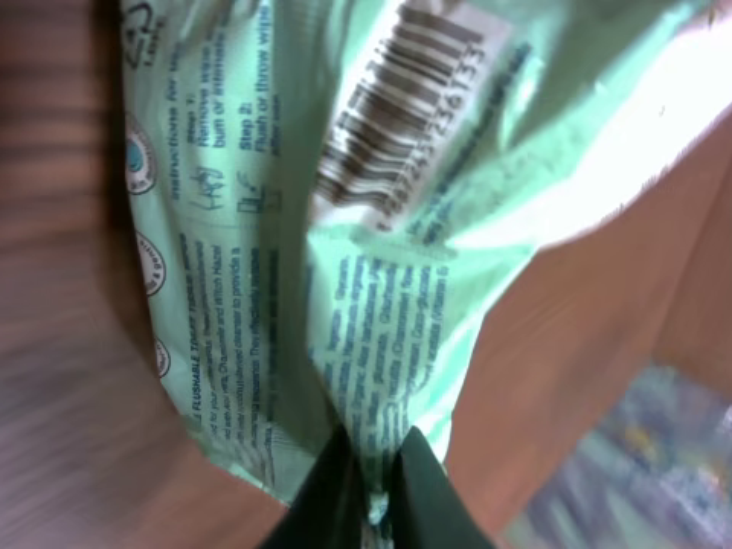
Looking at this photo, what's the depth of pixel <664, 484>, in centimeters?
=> 66.6 cm
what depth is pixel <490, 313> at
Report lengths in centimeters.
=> 23.6 cm
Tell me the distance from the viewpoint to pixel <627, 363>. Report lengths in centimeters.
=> 50.3 cm
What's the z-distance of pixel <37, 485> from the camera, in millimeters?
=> 112 mm
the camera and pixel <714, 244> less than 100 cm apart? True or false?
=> true
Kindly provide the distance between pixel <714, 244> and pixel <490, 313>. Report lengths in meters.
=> 0.358 m
